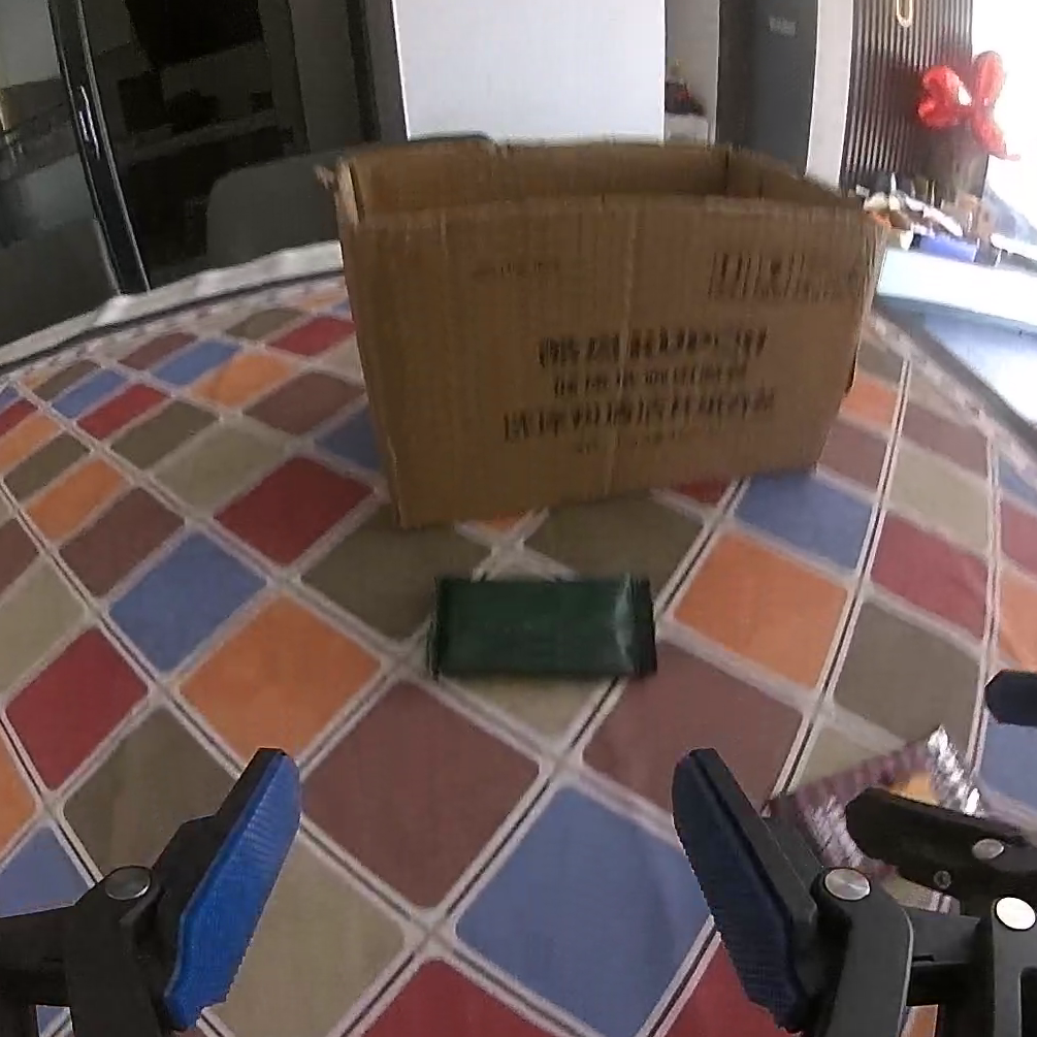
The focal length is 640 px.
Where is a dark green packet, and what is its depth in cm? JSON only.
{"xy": [593, 624], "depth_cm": 24.8}
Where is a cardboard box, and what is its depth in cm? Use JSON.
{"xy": [576, 322], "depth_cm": 22.7}
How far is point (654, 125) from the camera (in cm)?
115.2
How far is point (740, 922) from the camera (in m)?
0.08
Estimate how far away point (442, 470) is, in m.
0.27
